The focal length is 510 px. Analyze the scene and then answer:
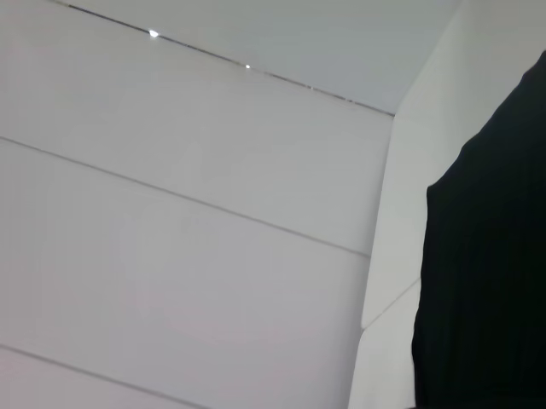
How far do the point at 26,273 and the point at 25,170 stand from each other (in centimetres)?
23.2

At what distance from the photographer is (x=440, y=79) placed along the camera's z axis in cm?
99.2

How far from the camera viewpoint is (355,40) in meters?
1.180

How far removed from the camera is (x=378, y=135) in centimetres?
129.8

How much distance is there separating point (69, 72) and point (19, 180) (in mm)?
314

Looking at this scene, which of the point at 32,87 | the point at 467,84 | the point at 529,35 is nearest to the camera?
the point at 529,35

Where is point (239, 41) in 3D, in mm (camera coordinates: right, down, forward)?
(-93, -405, 1269)

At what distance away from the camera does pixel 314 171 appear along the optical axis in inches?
47.73

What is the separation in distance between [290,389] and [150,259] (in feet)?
1.238

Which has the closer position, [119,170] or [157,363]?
[157,363]

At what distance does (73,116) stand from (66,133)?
0.050 m

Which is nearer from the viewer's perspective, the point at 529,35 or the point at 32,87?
the point at 529,35

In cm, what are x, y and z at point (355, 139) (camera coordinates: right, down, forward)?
(19.2, -16.7, 127.7)

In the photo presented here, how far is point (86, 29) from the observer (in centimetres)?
131.3

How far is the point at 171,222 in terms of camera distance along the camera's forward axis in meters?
1.095

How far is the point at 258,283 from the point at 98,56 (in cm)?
69.3

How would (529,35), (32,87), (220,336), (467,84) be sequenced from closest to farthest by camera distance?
(529,35) < (467,84) < (220,336) < (32,87)

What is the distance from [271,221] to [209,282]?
0.641ft

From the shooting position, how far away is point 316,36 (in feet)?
3.938

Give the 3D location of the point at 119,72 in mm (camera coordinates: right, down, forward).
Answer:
(-383, -326, 1265)

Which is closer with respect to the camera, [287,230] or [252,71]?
[287,230]

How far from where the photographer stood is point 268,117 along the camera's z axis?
4.136ft

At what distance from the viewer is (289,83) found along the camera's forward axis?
132.0cm
